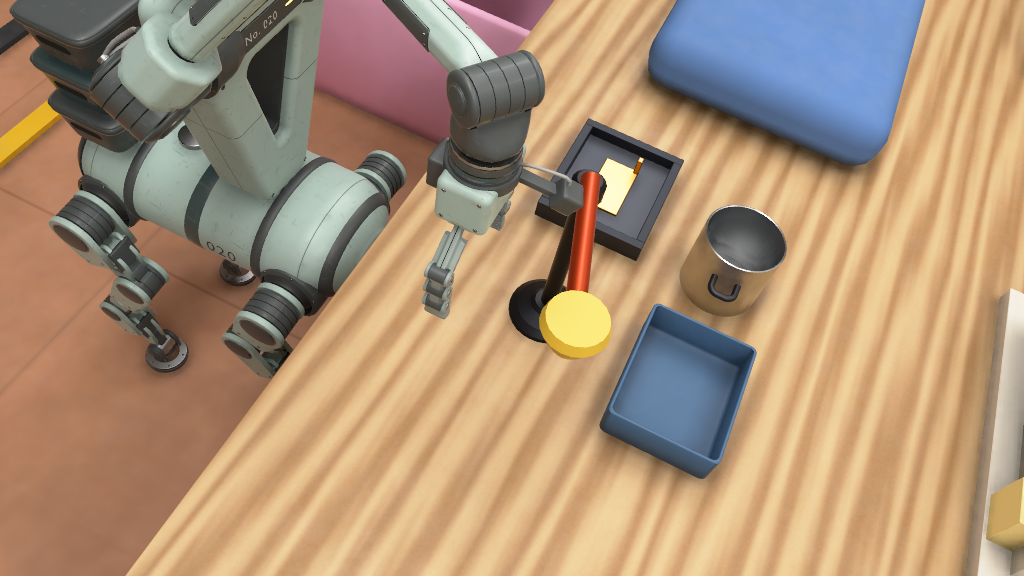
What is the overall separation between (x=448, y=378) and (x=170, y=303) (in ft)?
3.78

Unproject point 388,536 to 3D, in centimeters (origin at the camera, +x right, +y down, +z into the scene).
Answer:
(-15.1, 30.5, 101.8)

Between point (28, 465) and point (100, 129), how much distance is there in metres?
0.84

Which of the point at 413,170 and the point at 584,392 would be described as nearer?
the point at 584,392

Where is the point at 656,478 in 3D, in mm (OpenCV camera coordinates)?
(194, 256, 1114)

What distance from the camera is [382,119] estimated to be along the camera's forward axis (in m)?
2.47

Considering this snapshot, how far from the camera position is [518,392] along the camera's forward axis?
1155 millimetres

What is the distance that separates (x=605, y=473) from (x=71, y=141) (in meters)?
1.86

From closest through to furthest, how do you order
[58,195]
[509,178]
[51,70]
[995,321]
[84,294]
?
1. [509,178]
2. [51,70]
3. [995,321]
4. [84,294]
5. [58,195]

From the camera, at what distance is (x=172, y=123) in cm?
102.8

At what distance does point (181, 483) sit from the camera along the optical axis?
178.8 centimetres

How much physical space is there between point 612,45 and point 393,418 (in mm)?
884

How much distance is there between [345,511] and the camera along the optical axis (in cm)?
102.7

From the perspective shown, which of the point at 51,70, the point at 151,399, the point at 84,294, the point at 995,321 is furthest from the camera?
the point at 84,294

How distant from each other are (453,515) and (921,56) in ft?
4.56

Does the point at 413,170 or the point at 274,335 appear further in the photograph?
the point at 413,170

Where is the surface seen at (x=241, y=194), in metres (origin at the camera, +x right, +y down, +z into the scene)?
(-0.464, -0.160, 1.422)

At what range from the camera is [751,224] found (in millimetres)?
1273

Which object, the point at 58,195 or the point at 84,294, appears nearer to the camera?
the point at 84,294

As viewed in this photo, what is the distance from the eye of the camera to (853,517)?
1126 mm

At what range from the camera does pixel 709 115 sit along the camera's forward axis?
1532 millimetres

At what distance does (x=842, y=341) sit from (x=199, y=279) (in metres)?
1.52

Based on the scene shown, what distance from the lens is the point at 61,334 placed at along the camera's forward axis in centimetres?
193.7
